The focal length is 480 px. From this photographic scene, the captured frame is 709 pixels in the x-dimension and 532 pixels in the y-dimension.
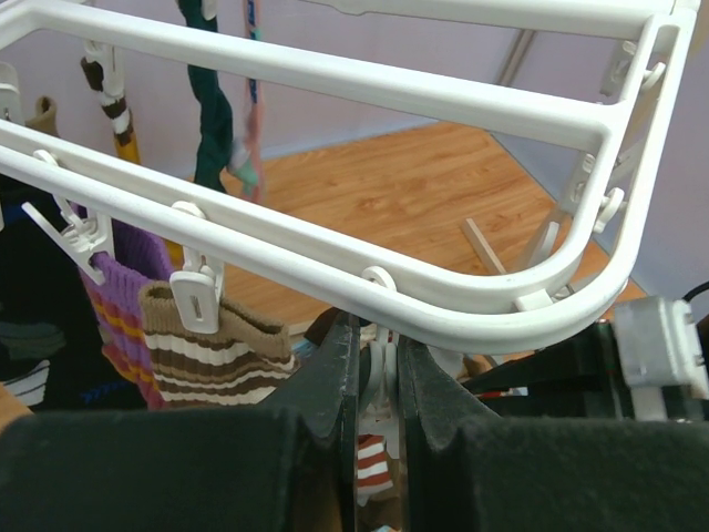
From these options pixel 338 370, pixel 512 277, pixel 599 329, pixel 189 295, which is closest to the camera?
pixel 338 370

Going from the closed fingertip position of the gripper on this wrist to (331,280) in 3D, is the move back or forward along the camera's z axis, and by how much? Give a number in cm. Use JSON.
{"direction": "back", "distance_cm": 2.7}

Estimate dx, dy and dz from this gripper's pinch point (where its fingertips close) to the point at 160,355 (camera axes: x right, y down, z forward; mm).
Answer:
(-88, 16, 50)

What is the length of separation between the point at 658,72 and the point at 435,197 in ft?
2.270

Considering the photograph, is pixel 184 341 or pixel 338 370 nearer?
pixel 338 370

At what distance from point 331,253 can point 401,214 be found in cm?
69.2

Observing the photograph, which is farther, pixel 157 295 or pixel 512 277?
pixel 157 295

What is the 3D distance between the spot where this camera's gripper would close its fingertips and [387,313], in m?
0.033

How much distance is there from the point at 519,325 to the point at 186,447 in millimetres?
91

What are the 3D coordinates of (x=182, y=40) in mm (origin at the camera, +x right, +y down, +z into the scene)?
(-78, -102, 221)

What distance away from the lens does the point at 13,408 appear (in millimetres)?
526

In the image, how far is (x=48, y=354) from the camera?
35.6 cm

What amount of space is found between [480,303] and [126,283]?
0.493 ft

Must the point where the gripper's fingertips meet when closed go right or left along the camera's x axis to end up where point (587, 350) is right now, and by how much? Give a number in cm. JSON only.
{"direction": "right", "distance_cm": 11.9}

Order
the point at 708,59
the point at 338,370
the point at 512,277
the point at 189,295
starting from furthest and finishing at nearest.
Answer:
1. the point at 708,59
2. the point at 189,295
3. the point at 512,277
4. the point at 338,370

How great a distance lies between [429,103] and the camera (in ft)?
0.579

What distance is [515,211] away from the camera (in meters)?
0.871

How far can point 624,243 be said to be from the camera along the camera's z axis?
0.393ft

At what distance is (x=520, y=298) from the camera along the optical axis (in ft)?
0.382

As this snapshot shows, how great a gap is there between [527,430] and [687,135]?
0.896 meters

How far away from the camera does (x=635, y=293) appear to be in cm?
80.2

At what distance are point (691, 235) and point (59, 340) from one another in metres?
0.893

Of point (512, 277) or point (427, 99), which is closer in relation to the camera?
point (512, 277)

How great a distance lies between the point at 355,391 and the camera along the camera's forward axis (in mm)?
92

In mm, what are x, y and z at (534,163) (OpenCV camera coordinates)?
(376, -214, 977)

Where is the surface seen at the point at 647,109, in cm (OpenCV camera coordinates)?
(10.2, -5.5, 15.9)

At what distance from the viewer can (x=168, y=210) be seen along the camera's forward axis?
5.65 inches
